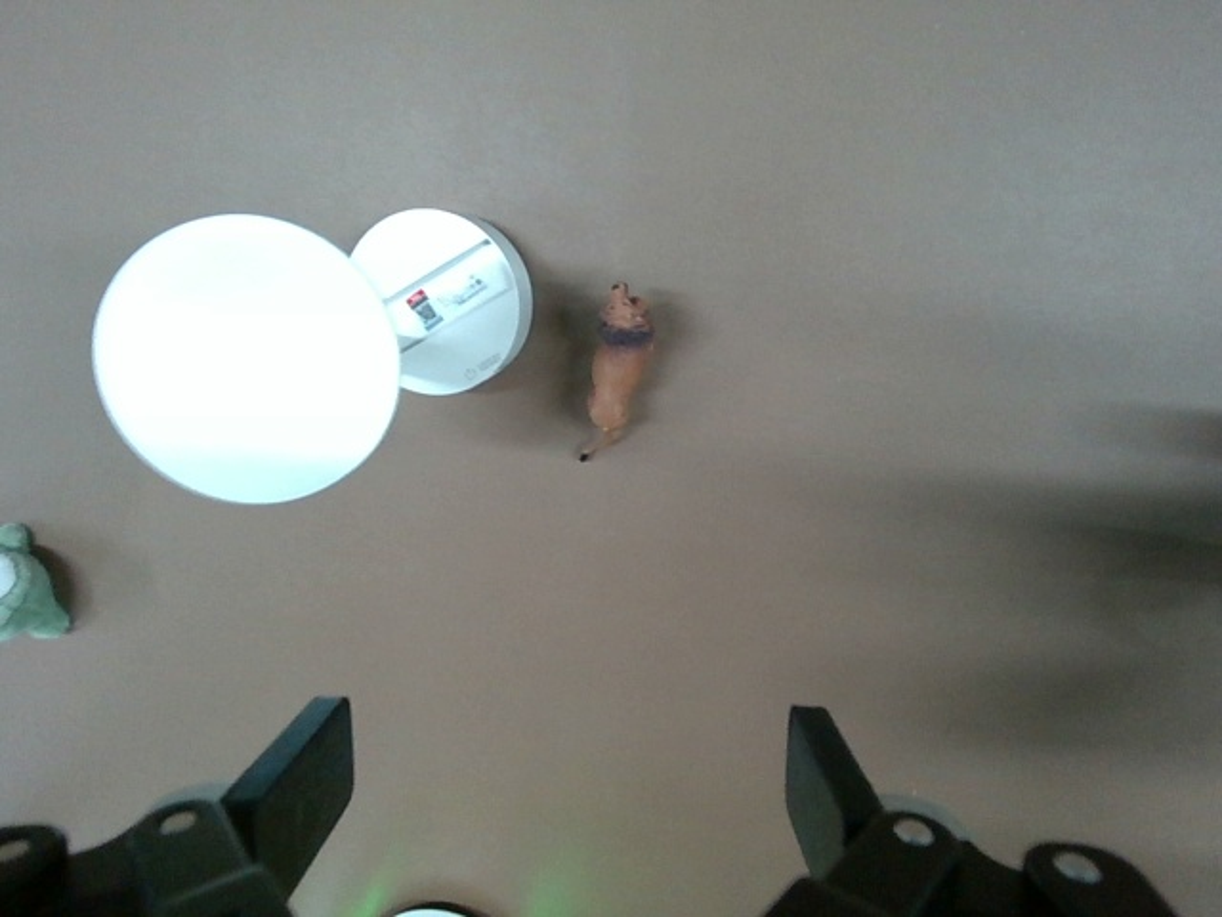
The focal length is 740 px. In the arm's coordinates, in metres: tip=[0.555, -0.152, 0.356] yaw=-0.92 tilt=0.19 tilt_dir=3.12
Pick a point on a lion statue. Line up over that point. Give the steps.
Lion statue: at (615, 363)
Spot straight below the gripper: (663, 434)
Offset right in the image ≈ -0.025 m
Offset up in the image ≈ 0.054 m
Image right, in the arm's axes = (cos(yaw), sin(yaw)) = (cos(-0.92), sin(-0.92)) = (0.606, -0.796)
Image up, in the arm's axes = (-sin(yaw), cos(yaw)) = (0.796, 0.606)
Move = offset right × image right + offset up × image up = -0.025 × (0.606, -0.796) + 0.054 × (0.796, 0.606) = (0.028, 0.053) m
Target = tip + move = (0.555, -0.152) + (0.028, 0.053) = (0.583, -0.099) m
Length of the move = √(0.028² + 0.053²) = 0.060 m
Lined up to begin with (within 0.02 m)? 0.060 ≥ 0.02, so no
